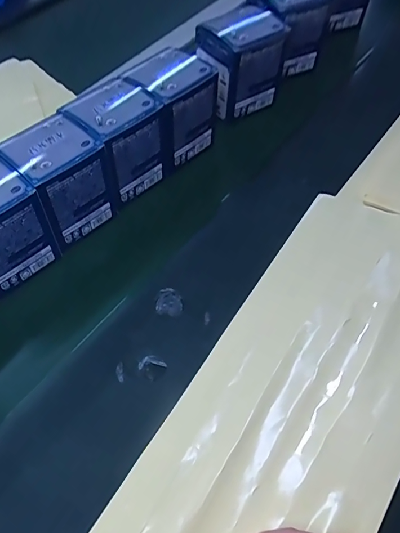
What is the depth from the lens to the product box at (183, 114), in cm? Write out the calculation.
Edge pixels: (158, 53), (205, 149)
Real size parallel to the image plane ~ 12.2 cm
Apparent size = sqrt((205 - 158)**2 + (149 - 53)**2) = 107 px
Focal length ~ 400 px
Distance = focal length * real size / apparent size = 400 * 12.2 / 107 = 45.6 cm
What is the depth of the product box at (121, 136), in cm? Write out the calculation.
Edge pixels: (96, 87), (159, 182)
Real size parallel to the image plane ~ 12.4 cm
Apparent size = sqrt((159 - 96)**2 + (182 - 87)**2) = 114 px
Distance = focal length * real size / apparent size = 400 * 12.4 / 114 = 43.5 cm
